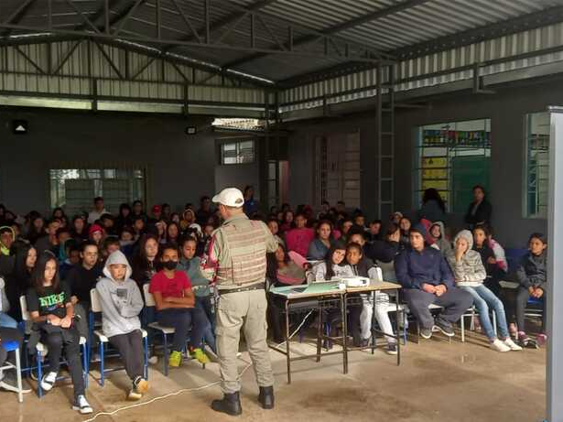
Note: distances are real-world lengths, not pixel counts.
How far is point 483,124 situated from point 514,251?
9.14ft

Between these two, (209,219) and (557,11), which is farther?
(209,219)

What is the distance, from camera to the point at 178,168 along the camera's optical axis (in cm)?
1496

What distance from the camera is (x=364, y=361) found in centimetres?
608

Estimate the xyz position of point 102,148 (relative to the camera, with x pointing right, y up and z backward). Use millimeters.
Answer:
(-3901, 1359, -14019)

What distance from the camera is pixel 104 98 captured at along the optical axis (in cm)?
1324

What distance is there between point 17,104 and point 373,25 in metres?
6.84

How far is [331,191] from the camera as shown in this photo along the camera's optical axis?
14597 millimetres

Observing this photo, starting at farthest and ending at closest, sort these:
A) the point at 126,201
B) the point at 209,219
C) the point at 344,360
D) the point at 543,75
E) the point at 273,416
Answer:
the point at 126,201
the point at 209,219
the point at 543,75
the point at 344,360
the point at 273,416

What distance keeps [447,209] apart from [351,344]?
5.60 m

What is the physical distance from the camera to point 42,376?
519cm

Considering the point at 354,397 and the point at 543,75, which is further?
the point at 543,75

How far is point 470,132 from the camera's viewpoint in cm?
1098

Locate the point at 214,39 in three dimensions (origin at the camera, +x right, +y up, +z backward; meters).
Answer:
(-1.26, 3.21, -12.11)

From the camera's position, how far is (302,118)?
13.9 metres

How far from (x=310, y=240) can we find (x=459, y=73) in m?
4.19

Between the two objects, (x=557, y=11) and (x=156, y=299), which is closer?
(x=156, y=299)

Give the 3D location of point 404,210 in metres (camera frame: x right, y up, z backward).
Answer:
(2.30, 0.02, -12.20)

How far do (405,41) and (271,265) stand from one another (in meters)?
5.71

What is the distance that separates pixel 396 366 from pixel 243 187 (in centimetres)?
1225

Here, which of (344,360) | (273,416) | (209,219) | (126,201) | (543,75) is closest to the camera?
(273,416)

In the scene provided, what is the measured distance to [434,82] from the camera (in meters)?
11.1

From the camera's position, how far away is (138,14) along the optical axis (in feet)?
37.7
